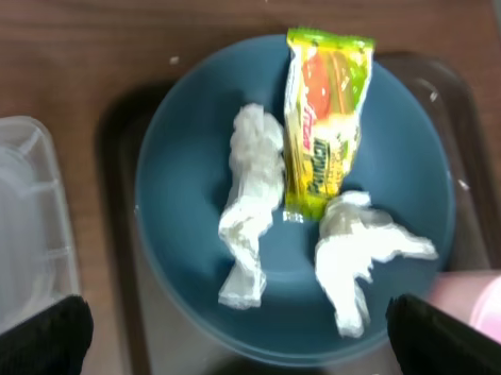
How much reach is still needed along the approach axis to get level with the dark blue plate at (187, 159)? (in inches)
Along the gripper's pointing direction, the dark blue plate at (187, 159) lies ahead of the fingertips by 6 inches.
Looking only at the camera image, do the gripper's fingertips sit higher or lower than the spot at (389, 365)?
The gripper's fingertips are higher in the camera image.
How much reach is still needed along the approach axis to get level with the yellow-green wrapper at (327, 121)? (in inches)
Along the gripper's pointing direction, the yellow-green wrapper at (327, 121) lies ahead of the fingertips by 6 inches.
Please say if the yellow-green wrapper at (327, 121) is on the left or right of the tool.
The yellow-green wrapper at (327, 121) is positioned to the gripper's right.
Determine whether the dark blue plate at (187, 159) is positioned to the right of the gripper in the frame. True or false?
false
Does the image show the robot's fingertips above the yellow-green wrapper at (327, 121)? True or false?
False.
